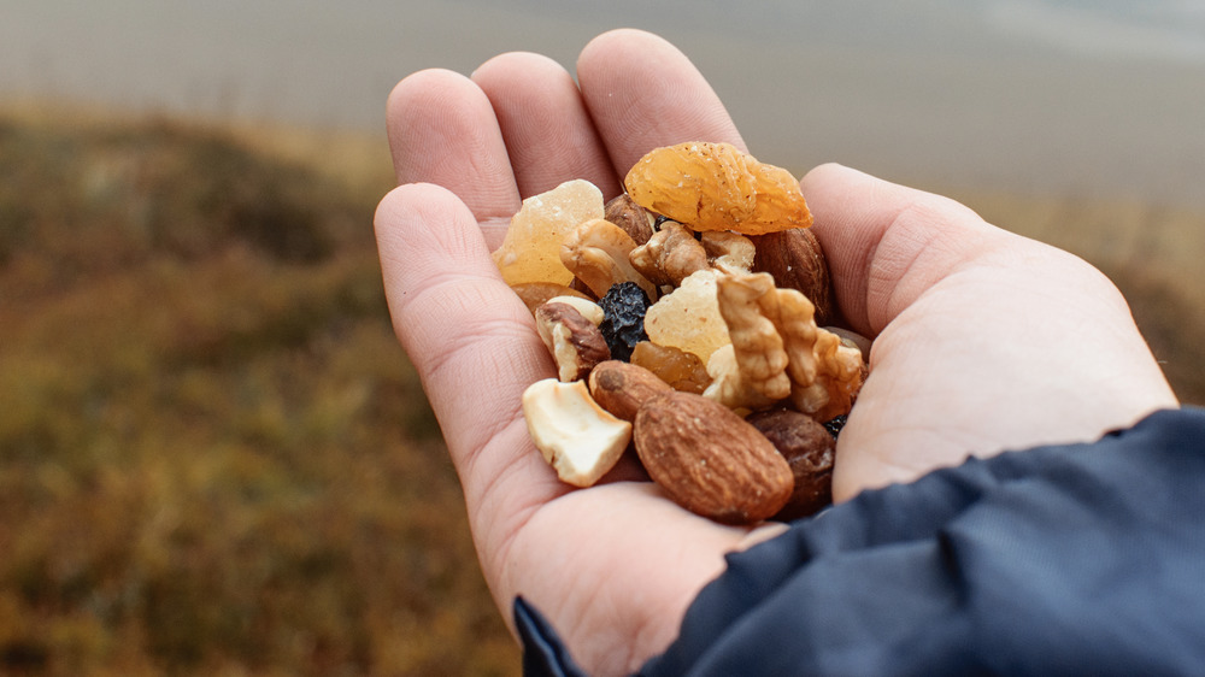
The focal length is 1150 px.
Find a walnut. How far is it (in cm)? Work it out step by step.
Pixel: (783, 349)
Edge pixels: (716, 283), (847, 412)
Apparent size = √((847 - 716)² + (412 - 283)²) = 184 px
True size ≈ 2.5 cm
Depth = focal length × true size / apparent size = 1150 × 2.5 / 184 = 15.6 cm
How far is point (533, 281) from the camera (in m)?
0.19
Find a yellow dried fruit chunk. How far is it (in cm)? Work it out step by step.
Pixel: (717, 189)
Edge pixels: (628, 172), (806, 206)
Apparent size = √((806 - 628)² + (206 - 172)²) = 181 px
True size ≈ 2.9 cm
Depth = focal length × true size / apparent size = 1150 × 2.9 / 181 = 18.4 cm
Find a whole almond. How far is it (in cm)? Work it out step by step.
Pixel: (711, 459)
Edge pixels: (638, 412), (782, 505)
Apparent size = √((782 - 638)² + (505 - 412)²) = 171 px
True size ≈ 2.2 cm
Depth = focal length × true size / apparent size = 1150 × 2.2 / 171 = 14.8 cm
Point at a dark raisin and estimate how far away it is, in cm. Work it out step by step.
Pixel: (623, 318)
Edge pixels: (621, 359), (627, 282)
Apparent size = √((627 - 621)² + (359 - 282)²) = 77 px
True size ≈ 1.2 cm
Depth = focal length × true size / apparent size = 1150 × 1.2 / 77 = 17.9 cm
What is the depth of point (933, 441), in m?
0.14
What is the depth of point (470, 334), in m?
0.17
